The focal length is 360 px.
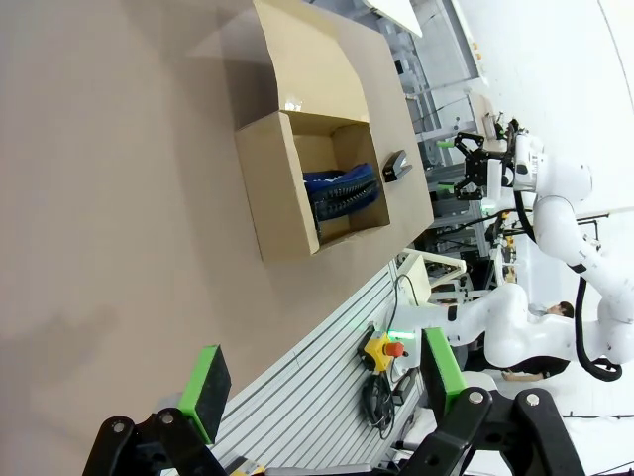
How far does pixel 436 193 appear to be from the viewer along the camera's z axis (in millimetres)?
2910

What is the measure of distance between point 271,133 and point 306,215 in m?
0.111

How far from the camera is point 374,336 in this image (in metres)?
0.940

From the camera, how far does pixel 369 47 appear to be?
84.6cm

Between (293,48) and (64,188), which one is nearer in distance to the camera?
(64,188)

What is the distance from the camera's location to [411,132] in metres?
1.004

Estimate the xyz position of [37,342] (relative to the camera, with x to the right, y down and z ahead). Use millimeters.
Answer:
(-252, 89, 243)

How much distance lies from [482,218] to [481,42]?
7.492 feet

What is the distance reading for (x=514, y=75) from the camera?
3.156 metres

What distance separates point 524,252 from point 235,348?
8.252ft

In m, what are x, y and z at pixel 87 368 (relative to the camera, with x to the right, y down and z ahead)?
(-0.220, 0.119, 0.280)

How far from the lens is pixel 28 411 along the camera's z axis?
221mm

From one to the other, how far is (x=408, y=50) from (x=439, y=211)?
1.802 metres

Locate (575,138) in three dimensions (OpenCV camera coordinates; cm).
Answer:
(267.6, -109.5, 297.0)

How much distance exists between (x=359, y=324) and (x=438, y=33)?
345.4 centimetres

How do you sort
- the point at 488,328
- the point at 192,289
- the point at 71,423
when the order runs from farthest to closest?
the point at 488,328, the point at 192,289, the point at 71,423

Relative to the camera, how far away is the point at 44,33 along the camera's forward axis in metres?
0.249

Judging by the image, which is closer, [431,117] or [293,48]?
[293,48]

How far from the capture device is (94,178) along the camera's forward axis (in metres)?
0.307

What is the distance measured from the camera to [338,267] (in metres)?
0.631

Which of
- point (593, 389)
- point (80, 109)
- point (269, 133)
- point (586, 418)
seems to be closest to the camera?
point (80, 109)

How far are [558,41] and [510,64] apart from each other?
641mm

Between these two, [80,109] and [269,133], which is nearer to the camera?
[80,109]
